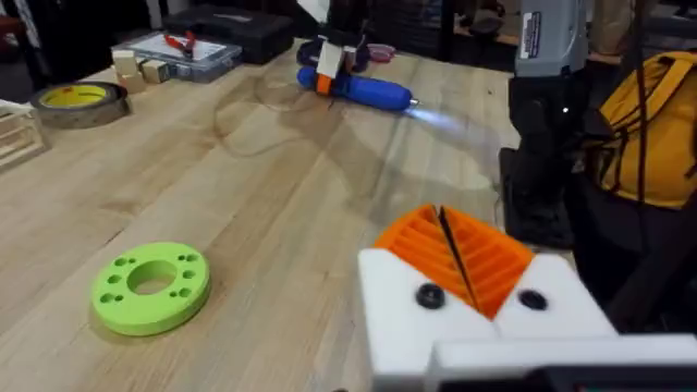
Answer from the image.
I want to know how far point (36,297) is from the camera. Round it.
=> 32 centimeters.
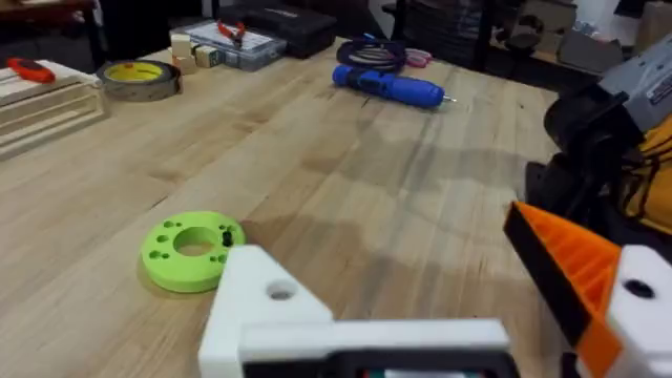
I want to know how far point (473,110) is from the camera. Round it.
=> 71 centimeters.
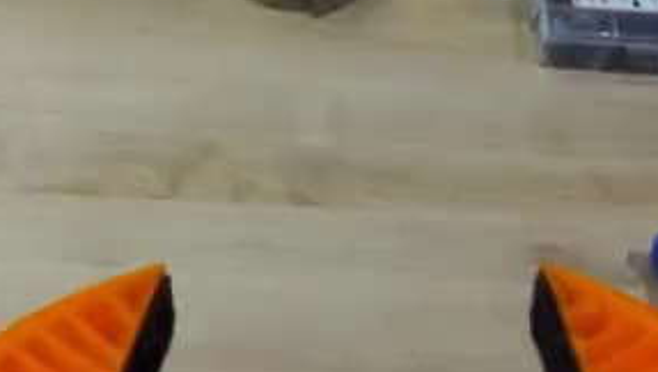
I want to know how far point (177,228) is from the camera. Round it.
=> 47 centimeters.
